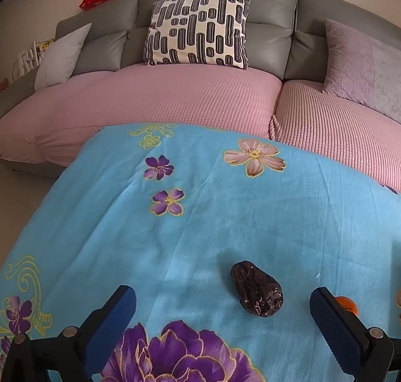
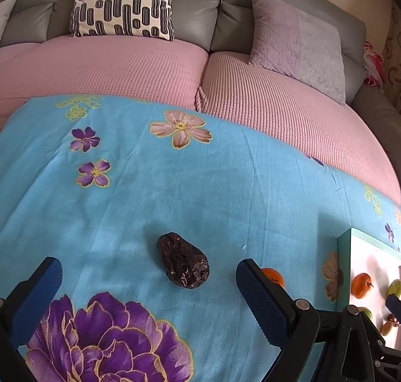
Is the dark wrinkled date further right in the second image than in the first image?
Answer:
No
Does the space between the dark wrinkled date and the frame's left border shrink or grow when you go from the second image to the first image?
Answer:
Grow
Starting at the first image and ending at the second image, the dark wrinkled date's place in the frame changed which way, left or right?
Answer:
Left
